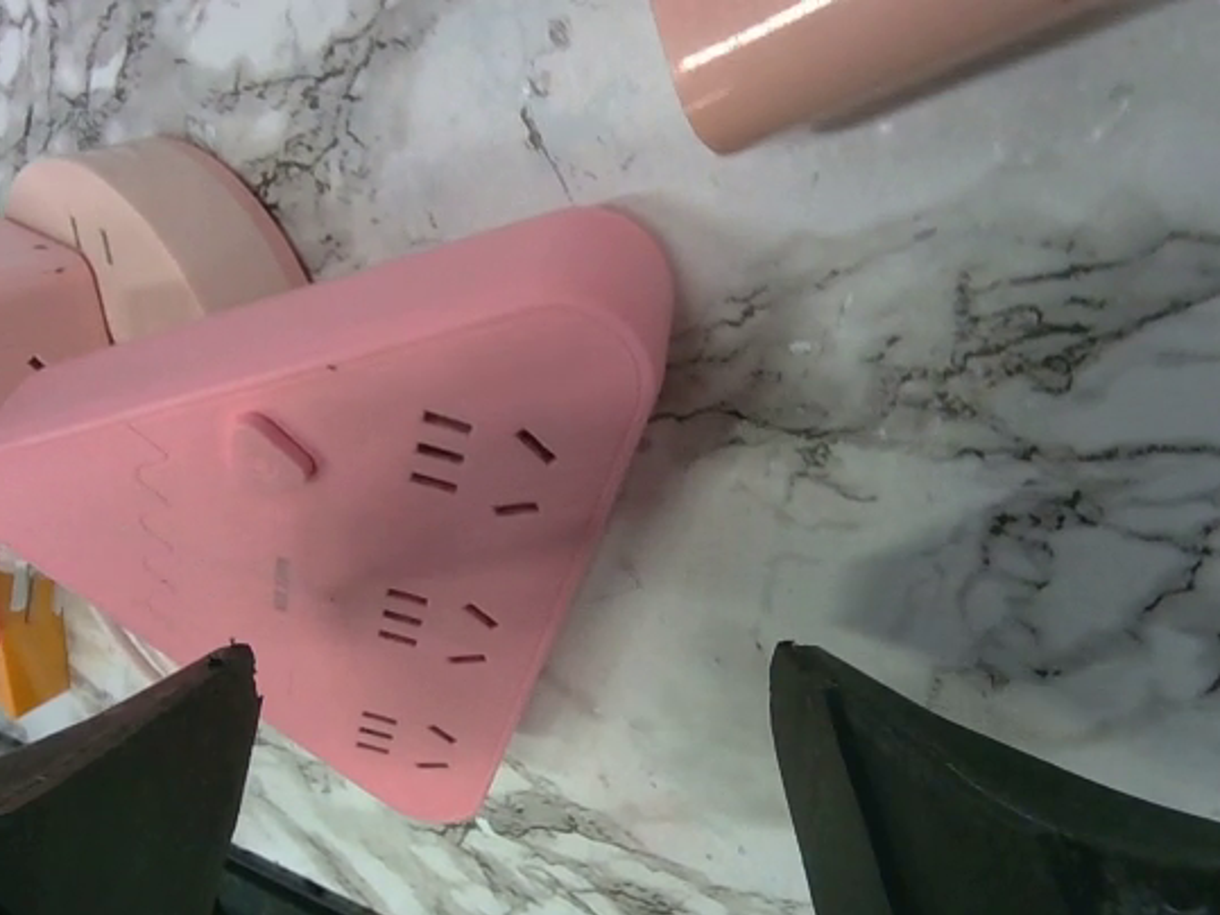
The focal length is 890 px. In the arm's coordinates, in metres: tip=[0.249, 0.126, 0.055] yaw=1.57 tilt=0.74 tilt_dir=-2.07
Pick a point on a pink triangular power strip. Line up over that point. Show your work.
Pink triangular power strip: pixel (324, 522)
Where the gripper would land: (659, 558)
Error right in the image: about -0.037 m
Error up in the image: about 0.018 m
Image right, in the arm's axes = (cos(yaw), sin(yaw)) = (cos(1.57), sin(1.57)) = (0.001, 1.000)
Image up, in the arm's axes = (-sin(yaw), cos(yaw)) = (-1.000, 0.001)
Move = error right * image right + error up * image up = -0.037 * (0.001, 1.000) + 0.018 * (-1.000, 0.001) = (-0.018, -0.037) m
New position = tip + move = (0.249, 0.126) + (-0.018, -0.037) = (0.231, 0.089) m
Distance to move = sqrt((-0.018)^2 + (-0.037)^2) = 0.041 m
Lined up already (within 0.02 m)? 0.041 >= 0.02, so no
